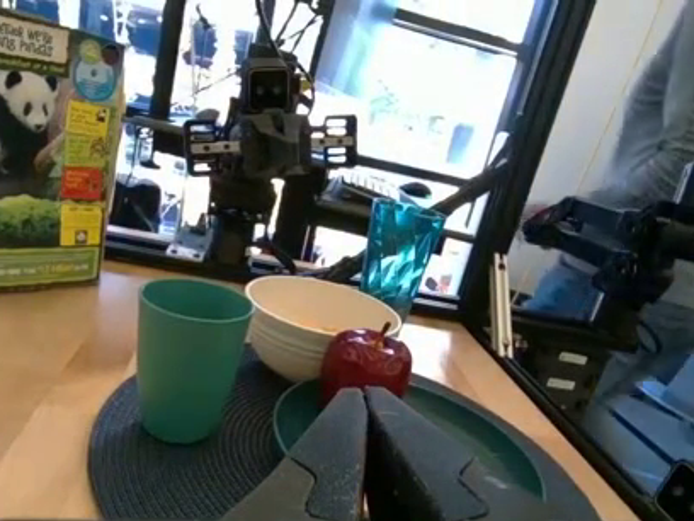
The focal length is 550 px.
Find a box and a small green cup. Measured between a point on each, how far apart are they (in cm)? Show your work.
Box: pixel (17, 79), depth ~ 50.6 cm
Small green cup: pixel (191, 303), depth ~ 41.9 cm
Difference across the image ~ 27.6 cm
Depth difference = 50.6 - 41.9 = 8.7 cm
Straight-line distance = sqrt(difference across the image**2 + depth difference**2) = sqrt(27.6**2 + 8.7**2) = 28.9 cm
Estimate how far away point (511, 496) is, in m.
0.064
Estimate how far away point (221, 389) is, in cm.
38.3
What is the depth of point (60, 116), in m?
0.548
